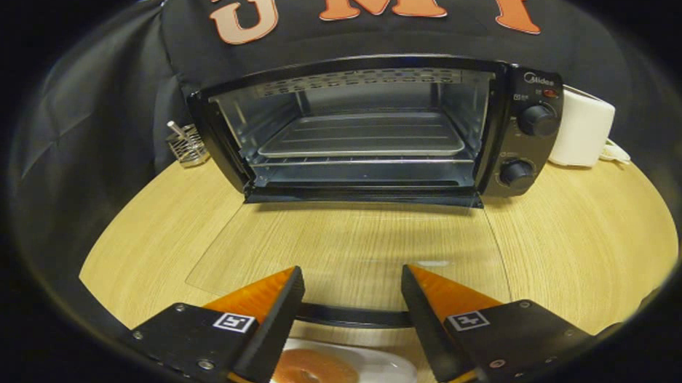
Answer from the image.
farther object (the spot at pixel (x=340, y=294) | the spot at pixel (x=279, y=144)) - The spot at pixel (x=279, y=144).
distance from camera to the black toaster oven @ (x=525, y=137) - 146 mm.
lens-to-spot at pixel (x=214, y=50) distance - 602 mm.
spatial distance the black toaster oven @ (x=525, y=137) to the spot at pixel (x=256, y=136) - 294 mm.
Distance (the spot at pixel (x=214, y=50), the spot at pixel (x=279, y=144)) - 690 mm.
the spot at pixel (x=190, y=220) observed depth - 316 mm.
range delta the spot at pixel (x=256, y=136) minus the spot at pixel (x=514, y=178) - 115 mm.
3D distance between the spot at pixel (x=340, y=294) and the spot at pixel (x=491, y=188) - 180 mm.
